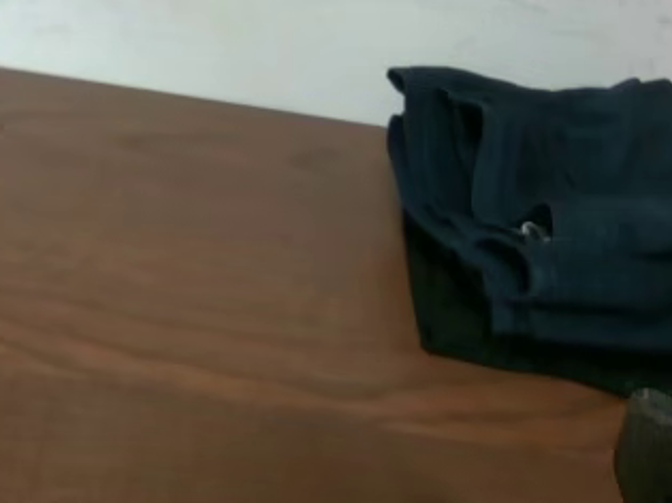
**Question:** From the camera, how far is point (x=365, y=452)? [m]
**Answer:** It's about 0.318 m away.

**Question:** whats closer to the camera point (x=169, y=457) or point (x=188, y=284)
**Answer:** Point (x=169, y=457) sits closer.

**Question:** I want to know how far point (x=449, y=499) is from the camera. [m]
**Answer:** Approximately 0.307 m.

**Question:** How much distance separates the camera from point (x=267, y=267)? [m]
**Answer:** The depth is 0.415 m.

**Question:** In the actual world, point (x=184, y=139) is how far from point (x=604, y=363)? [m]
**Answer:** My estimate is 0.332 m.

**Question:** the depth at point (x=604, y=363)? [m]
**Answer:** That's 0.380 m.

